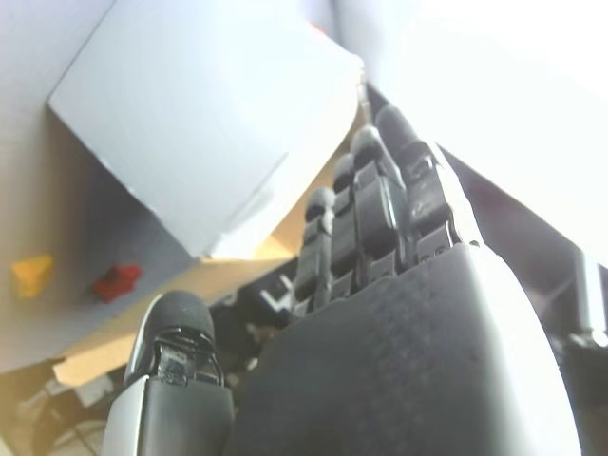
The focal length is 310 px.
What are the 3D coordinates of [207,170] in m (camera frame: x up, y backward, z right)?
(0.042, -0.182, -0.068)

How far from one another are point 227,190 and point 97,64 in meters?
0.132

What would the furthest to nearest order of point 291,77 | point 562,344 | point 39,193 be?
point 562,344, point 39,193, point 291,77

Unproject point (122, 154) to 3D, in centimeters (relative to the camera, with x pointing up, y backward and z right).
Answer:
(5.5, -19.5, -12.7)

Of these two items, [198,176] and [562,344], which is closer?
[198,176]

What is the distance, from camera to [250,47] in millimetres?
181

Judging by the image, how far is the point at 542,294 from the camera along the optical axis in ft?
1.513

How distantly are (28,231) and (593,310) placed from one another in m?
0.663

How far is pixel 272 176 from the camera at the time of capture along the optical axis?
174mm

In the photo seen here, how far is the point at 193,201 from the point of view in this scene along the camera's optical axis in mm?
183

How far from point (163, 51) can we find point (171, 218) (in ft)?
0.345

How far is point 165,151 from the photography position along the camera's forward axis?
0.617 ft

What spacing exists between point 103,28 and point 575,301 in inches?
23.95

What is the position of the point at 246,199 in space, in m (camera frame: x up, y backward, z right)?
(0.024, -0.176, -0.044)

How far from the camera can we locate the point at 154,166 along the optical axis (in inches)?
7.46

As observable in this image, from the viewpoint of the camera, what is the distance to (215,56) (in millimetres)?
185

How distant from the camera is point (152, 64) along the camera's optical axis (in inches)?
7.62

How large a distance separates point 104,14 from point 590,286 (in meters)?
0.612

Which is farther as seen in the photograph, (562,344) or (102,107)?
(562,344)

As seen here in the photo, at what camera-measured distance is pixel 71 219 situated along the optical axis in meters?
0.300

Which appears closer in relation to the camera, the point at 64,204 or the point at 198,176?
the point at 198,176

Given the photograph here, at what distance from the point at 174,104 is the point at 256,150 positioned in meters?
0.063

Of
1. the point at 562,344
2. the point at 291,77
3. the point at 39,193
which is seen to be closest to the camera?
the point at 291,77
